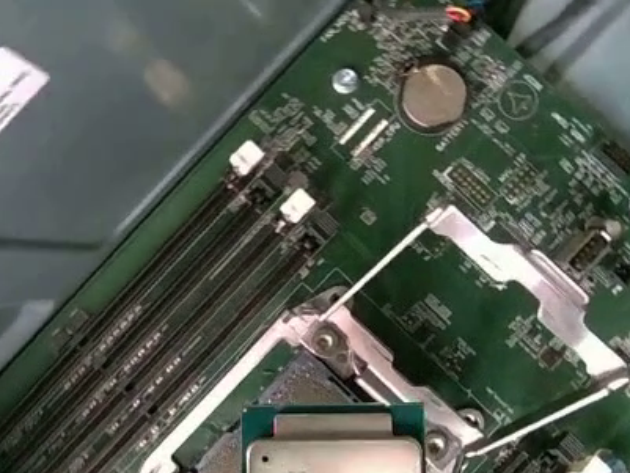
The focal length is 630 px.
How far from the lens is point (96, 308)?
0.197 m

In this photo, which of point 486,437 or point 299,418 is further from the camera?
point 486,437

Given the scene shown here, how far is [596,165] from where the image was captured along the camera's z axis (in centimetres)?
20.0

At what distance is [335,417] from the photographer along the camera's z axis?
0.153 m

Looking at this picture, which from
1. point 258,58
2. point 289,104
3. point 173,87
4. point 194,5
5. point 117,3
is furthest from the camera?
point 289,104

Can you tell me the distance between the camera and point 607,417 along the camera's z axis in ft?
0.647

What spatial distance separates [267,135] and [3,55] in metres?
0.119

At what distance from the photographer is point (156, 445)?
0.640 ft

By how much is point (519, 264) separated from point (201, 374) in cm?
10.3

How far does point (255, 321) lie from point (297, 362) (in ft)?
0.060

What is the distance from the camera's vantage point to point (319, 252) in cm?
19.7

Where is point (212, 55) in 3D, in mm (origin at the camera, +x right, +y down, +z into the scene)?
(-25, -44, 150)

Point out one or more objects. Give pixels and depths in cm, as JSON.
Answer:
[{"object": "cpu cover", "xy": [522, 277], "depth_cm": 14.9}]

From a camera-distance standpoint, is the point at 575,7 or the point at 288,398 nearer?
the point at 288,398

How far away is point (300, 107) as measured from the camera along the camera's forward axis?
0.200 m

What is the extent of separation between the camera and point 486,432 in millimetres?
194

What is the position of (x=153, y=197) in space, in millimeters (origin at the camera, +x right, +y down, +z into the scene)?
(-50, -12, 192)

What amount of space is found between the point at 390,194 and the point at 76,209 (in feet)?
0.315
